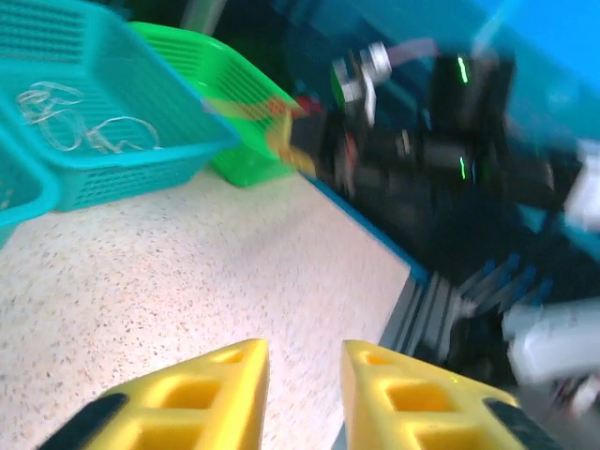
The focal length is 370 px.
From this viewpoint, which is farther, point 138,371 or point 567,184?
point 138,371

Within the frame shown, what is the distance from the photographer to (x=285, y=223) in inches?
23.87

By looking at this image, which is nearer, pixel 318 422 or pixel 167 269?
pixel 318 422

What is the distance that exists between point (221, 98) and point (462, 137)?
1.969 feet

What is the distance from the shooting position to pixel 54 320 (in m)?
0.321

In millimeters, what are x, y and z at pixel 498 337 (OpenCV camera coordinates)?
(217, 124, 397)

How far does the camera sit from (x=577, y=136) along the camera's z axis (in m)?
0.574

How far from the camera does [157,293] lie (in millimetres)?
392

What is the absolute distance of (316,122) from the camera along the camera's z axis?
1.149ft

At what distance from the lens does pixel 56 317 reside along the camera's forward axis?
1.059ft

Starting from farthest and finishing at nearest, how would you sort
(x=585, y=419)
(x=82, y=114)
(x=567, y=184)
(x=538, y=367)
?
(x=585, y=419)
(x=82, y=114)
(x=538, y=367)
(x=567, y=184)

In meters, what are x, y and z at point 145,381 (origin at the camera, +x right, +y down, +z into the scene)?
(-0.029, 0.030, 0.069)

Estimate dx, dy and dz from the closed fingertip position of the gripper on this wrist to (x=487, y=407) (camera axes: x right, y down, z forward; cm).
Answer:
(3.0, -0.4, -3.3)

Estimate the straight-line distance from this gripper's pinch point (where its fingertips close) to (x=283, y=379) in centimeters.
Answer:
33.4

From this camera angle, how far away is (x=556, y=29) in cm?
54.2

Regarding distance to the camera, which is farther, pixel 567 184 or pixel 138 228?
pixel 138 228

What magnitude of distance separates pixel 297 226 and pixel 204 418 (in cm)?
56.3

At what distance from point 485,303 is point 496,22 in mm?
502

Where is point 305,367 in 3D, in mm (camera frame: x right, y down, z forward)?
(6, 167, 423)

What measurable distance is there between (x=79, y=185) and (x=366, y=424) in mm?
383

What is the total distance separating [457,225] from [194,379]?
2.325ft

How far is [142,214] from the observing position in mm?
460

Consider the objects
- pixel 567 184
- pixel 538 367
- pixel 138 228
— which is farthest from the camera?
pixel 138 228

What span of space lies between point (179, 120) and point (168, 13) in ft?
1.126

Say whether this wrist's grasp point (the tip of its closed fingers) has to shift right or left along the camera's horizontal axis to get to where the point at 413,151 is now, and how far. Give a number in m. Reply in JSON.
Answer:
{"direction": "right", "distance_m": 0.105}

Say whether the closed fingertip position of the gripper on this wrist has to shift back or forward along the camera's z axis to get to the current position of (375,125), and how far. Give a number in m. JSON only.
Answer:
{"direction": "forward", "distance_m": 0.259}

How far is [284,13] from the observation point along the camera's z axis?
2.354 feet
